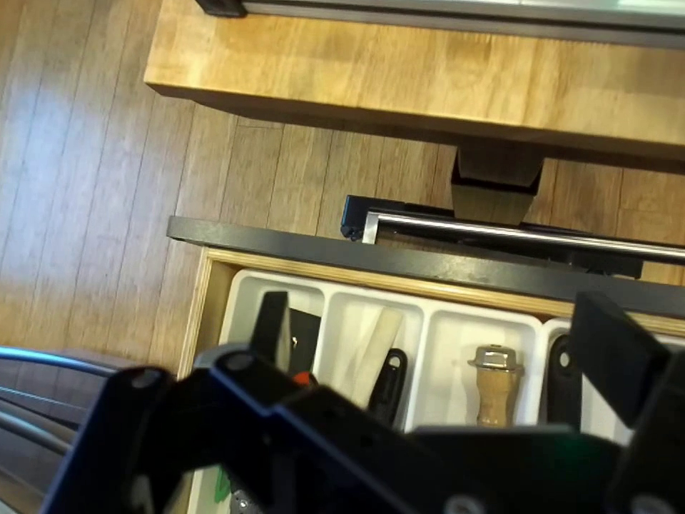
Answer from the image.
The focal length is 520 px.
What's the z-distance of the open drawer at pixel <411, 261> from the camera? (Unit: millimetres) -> The z-distance from the camera to the open drawer at pixel <411, 261> is 416 millimetres.
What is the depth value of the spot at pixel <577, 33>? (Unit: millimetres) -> The camera is separated from the spot at pixel <577, 33> by 381 millimetres.
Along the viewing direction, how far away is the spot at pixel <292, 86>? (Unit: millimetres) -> The estimated depth of the spot at pixel <292, 86> from the camera is 425 millimetres.
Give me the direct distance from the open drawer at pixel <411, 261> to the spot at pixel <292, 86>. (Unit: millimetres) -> The vector from the open drawer at pixel <411, 261> to the spot at pixel <292, 86> has a length of 172 millimetres.
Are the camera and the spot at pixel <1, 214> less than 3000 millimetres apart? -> Yes.
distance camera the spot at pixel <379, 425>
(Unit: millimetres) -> In camera coordinates, the spot at pixel <379, 425> has a depth of 90 millimetres.
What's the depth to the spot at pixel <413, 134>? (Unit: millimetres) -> The photo places the spot at pixel <413, 134> at a depth of 461 millimetres.
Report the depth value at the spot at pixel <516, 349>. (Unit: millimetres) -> From the lens, the spot at pixel <516, 349> is about 471 millimetres away.
